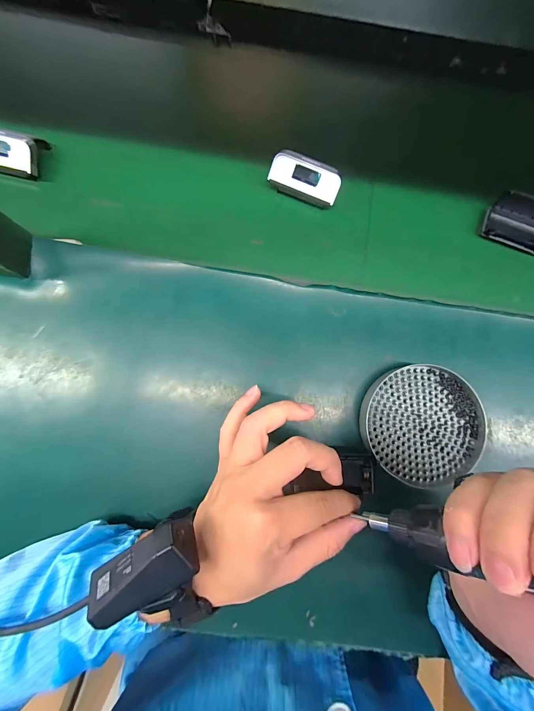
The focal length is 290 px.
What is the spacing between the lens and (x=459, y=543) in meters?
0.146

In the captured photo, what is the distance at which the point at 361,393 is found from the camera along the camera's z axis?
0.982 feet

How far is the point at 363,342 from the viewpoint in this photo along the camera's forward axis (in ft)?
0.988

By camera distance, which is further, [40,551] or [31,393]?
[31,393]

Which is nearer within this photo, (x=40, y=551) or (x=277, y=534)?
(x=277, y=534)

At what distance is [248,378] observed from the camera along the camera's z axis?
298 millimetres

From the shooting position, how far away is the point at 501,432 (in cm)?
29.9

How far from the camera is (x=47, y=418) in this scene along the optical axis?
28.6 cm

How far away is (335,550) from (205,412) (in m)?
0.161

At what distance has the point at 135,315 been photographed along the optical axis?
0.293 meters

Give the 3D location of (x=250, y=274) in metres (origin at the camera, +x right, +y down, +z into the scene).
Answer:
(-0.017, -0.082, 0.298)

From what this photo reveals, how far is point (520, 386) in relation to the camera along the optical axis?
305mm

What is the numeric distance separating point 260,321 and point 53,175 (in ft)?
0.928

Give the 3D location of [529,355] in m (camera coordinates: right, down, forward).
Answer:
(0.274, 0.000, 0.306)

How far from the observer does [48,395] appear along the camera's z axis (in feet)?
0.942

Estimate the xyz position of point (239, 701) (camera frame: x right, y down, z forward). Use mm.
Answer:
(-22, 286, 242)

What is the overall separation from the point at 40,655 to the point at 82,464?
0.134 metres

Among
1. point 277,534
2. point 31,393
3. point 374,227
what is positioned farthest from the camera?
point 374,227

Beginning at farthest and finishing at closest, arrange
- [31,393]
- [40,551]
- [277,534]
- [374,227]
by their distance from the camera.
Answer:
[374,227] > [31,393] > [40,551] > [277,534]

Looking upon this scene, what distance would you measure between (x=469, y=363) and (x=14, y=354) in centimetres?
46.2

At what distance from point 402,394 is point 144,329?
0.264m

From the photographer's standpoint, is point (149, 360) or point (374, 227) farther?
point (374, 227)

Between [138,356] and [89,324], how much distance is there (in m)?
0.059
